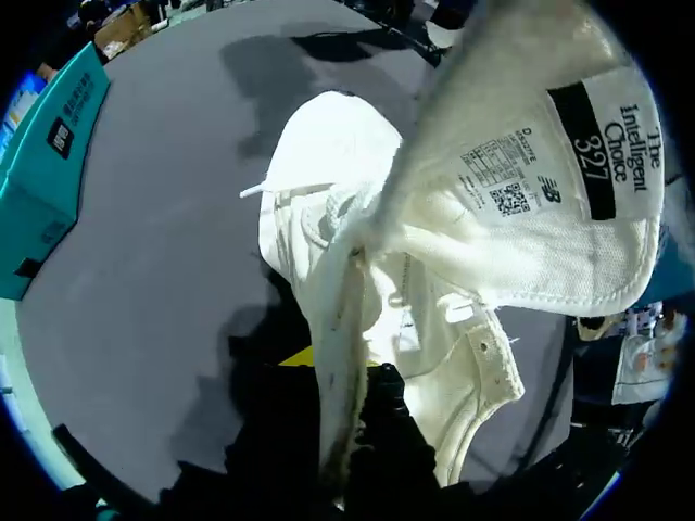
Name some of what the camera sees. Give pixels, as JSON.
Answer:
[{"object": "tongue", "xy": [543, 194]}]

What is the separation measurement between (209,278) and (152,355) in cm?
9.6

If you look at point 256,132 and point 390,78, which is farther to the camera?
point 390,78

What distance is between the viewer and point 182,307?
156mm

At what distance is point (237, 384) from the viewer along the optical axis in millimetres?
153

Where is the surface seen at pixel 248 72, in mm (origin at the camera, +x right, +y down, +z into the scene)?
(-125, -256, 216)

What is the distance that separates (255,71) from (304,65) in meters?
0.069

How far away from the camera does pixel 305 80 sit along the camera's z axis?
0.741 ft

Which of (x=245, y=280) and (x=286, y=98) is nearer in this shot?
(x=245, y=280)

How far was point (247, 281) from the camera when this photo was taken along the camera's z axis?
0.171 meters

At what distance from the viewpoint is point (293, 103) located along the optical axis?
0.703 feet

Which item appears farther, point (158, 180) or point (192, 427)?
point (158, 180)

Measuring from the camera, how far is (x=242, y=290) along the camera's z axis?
169 millimetres

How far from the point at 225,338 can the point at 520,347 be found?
32.9 centimetres

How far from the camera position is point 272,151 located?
0.647 ft

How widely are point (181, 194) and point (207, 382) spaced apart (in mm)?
169

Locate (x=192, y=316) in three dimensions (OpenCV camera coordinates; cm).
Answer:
(-12.0, 4.6, 15.7)

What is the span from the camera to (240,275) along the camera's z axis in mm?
171
